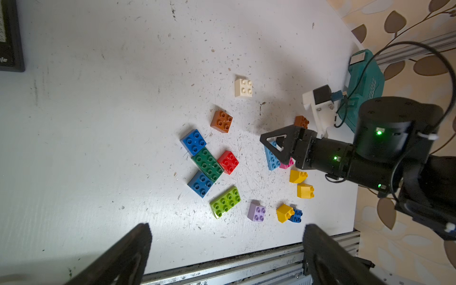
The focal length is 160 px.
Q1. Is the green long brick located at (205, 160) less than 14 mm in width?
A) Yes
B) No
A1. B) No

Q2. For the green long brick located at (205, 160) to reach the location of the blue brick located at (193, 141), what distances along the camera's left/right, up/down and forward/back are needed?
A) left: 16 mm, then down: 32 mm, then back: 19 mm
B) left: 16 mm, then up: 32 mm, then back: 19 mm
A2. B) left: 16 mm, then up: 32 mm, then back: 19 mm

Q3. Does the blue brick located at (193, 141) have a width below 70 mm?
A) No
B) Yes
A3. B) Yes

